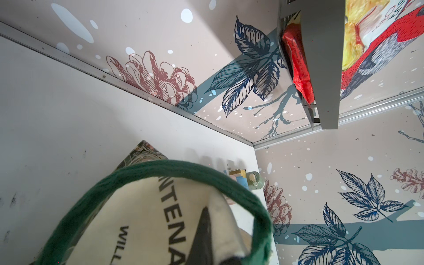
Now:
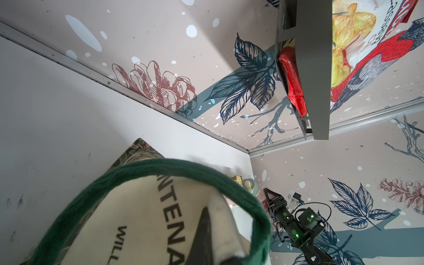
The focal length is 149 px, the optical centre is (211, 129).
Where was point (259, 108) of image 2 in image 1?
[263, 99]
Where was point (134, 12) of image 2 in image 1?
out of view
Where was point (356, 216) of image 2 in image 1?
[366, 208]
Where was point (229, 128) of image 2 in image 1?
[232, 121]
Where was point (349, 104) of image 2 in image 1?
[359, 91]
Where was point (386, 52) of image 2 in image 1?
[403, 31]
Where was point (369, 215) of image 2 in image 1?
[380, 207]
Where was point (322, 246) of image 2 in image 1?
[330, 238]
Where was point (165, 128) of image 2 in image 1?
[164, 122]
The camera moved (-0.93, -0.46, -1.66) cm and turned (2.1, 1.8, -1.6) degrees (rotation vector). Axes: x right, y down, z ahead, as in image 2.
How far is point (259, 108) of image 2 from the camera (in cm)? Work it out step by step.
In image 1: (263, 99)
Lens distortion: small
With the camera's turn undone = (263, 99) rotated by (-2.1, -1.8, 1.6) degrees = (258, 106)
Parallax in y = 106 − 108 = -2 px, too small to triangulate
Depth ≈ 58.9 cm
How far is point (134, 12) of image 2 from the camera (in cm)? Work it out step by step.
In image 1: out of view, so can't triangulate
Depth ≈ 26.1 cm
